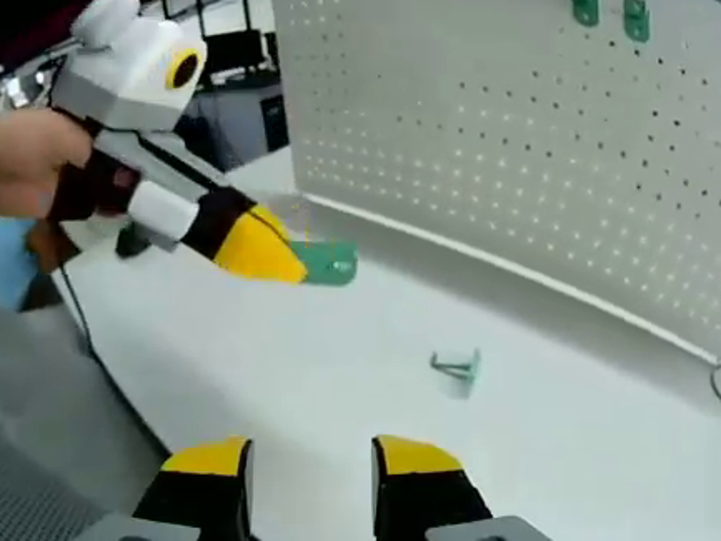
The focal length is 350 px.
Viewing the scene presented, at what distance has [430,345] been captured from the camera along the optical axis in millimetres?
324

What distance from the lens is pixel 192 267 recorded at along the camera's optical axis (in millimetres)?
426

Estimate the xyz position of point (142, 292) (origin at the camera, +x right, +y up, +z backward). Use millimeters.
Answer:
(-274, -27, -385)

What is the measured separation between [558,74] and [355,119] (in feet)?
0.859

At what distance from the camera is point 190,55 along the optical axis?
15.0 centimetres

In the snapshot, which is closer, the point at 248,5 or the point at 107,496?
the point at 107,496

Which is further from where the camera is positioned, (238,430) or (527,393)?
(527,393)

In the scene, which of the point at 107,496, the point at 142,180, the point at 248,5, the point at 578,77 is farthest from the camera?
the point at 248,5

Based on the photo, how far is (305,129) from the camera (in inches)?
19.17

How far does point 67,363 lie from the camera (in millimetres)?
282

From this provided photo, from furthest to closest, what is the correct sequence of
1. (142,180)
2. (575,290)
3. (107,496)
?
(575,290) > (107,496) > (142,180)

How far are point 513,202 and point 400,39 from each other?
0.221 metres

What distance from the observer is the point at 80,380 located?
270mm

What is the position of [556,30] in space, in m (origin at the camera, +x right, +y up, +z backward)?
(0.194, 0.221, -0.236)

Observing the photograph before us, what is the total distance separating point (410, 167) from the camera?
42.5 centimetres

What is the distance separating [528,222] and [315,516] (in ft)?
1.166

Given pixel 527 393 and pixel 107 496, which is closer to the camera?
pixel 107 496

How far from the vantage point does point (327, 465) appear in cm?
23.0

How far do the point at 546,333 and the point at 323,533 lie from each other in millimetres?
280

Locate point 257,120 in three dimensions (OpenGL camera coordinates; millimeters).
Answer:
(-663, 1008, -2133)

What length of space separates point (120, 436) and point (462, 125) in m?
0.462

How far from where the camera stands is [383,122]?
410 millimetres

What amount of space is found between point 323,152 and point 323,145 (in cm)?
1.1
